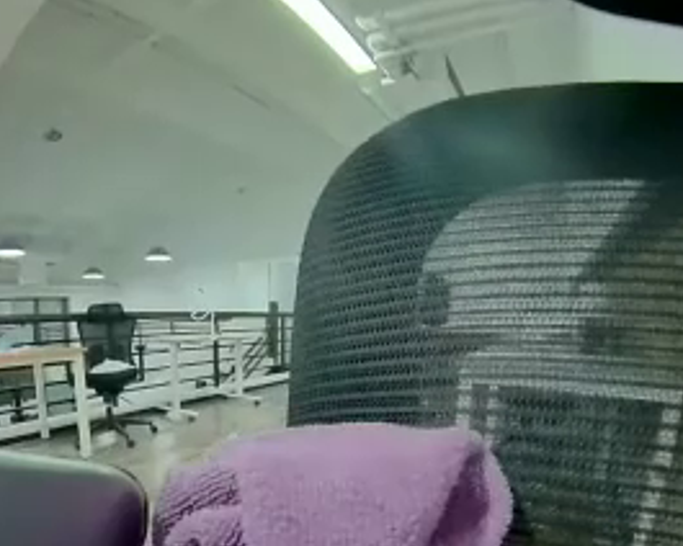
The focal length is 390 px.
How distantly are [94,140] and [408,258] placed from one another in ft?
15.791

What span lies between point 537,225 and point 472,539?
10.6 cm

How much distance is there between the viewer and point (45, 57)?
2.689m

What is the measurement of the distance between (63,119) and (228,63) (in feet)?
5.783

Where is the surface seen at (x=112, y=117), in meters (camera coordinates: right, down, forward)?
(-2.240, -1.755, 3.669)

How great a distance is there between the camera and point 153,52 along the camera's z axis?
10.158 feet

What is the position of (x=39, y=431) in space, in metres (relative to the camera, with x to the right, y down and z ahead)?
(-2.440, 1.165, 2.356)

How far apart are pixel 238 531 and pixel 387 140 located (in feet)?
0.509

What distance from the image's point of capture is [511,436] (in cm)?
11.2

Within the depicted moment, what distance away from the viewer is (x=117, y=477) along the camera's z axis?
69 millimetres

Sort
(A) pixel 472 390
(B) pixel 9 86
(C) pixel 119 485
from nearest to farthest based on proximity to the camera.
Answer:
(C) pixel 119 485 → (A) pixel 472 390 → (B) pixel 9 86

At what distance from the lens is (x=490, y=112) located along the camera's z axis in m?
0.158

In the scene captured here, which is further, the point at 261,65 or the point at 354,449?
the point at 261,65

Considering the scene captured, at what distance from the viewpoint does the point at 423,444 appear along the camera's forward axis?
0.085 metres

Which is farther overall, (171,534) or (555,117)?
(555,117)

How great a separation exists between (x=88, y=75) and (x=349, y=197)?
407.1cm

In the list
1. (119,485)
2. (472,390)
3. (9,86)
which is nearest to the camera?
(119,485)

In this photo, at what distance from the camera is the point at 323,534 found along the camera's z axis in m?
0.062

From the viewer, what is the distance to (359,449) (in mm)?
81

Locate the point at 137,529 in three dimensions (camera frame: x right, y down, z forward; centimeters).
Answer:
(-4.6, 5.7, 6.7)

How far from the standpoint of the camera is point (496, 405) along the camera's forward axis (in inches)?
4.63

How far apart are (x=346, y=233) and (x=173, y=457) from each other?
263.5cm

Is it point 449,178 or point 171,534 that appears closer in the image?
point 171,534
